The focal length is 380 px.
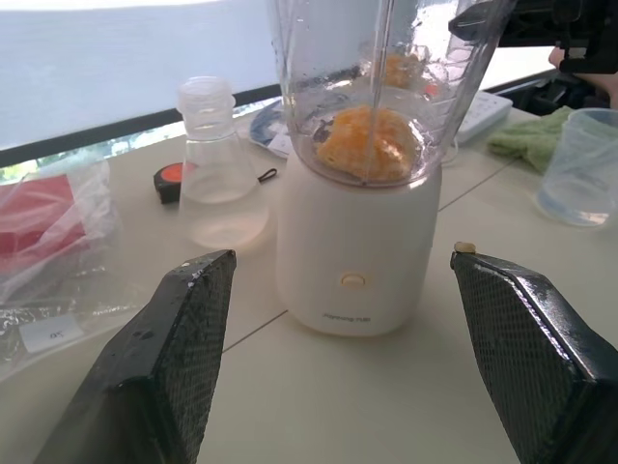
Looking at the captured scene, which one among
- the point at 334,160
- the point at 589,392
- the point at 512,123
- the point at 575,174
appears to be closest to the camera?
the point at 589,392

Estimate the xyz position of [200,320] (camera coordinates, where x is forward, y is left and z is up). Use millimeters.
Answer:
(73, 20, -17)

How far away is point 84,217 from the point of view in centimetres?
38.1

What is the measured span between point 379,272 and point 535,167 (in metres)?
0.396

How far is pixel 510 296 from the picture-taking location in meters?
0.073

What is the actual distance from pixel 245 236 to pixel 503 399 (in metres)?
0.356

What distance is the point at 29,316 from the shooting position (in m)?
0.307

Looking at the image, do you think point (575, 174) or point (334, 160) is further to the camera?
point (575, 174)

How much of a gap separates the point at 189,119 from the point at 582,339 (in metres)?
0.350

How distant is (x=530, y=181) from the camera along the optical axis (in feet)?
1.708

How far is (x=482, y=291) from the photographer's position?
84 mm

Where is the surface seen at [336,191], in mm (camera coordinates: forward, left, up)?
(258, -21, 27)

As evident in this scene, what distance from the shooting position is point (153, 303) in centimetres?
7.1

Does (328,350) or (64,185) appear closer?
(328,350)

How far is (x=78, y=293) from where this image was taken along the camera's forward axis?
34.0 cm

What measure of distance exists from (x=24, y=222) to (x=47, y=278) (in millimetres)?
83

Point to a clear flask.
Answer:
(213,174)

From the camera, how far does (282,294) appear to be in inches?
13.47
